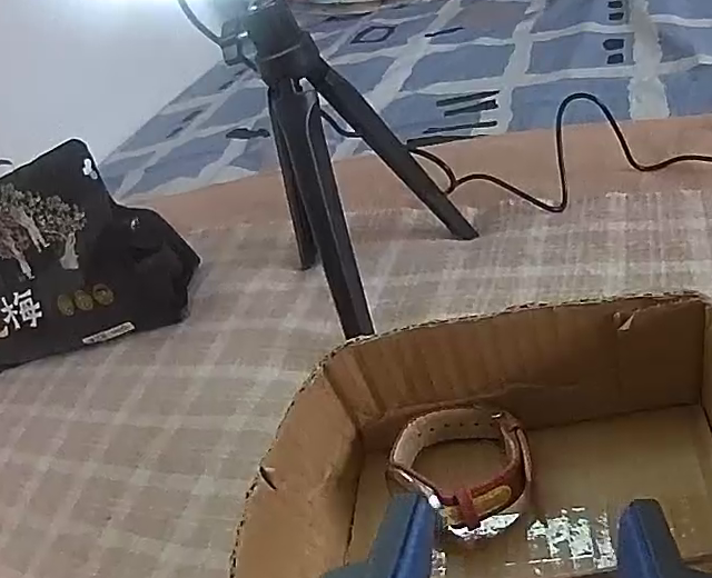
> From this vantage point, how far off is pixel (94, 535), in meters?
0.336 meters
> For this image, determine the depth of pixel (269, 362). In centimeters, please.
39.8 centimeters
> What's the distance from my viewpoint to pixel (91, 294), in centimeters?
45.7 centimeters
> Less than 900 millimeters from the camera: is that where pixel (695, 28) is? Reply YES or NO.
YES
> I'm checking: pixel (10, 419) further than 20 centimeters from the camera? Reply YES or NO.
YES
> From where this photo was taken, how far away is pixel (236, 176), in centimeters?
66.7 centimeters
